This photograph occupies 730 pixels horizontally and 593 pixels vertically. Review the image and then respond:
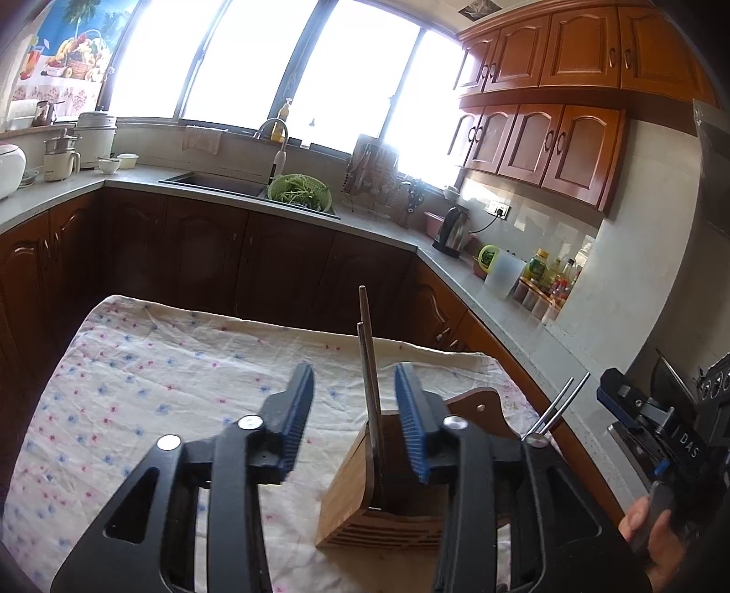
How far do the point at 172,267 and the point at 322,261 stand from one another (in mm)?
653

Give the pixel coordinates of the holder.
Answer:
[387, 485]

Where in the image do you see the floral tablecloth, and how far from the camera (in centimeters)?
(150, 388), 26.3 centimeters

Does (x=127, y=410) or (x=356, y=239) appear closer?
(x=127, y=410)

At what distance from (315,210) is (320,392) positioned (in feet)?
3.341

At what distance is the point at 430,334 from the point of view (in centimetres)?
98.8

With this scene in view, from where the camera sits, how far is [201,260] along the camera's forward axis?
1.041 m

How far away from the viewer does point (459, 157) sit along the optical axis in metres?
1.413

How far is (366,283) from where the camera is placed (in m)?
1.234

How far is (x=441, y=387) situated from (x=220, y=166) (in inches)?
59.86

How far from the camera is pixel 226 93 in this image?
1278mm

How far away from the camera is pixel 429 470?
6.4 cm

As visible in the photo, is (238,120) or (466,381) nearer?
(466,381)

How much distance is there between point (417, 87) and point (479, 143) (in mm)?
657

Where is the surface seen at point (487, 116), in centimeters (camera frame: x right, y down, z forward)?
(74.9, -100.6, 117.0)

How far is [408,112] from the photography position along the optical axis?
154.1 centimetres

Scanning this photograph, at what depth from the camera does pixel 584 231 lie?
0.876 meters

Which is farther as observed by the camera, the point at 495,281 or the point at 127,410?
the point at 495,281

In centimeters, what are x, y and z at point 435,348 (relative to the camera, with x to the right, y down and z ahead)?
(29.5, 17.1, 94.3)
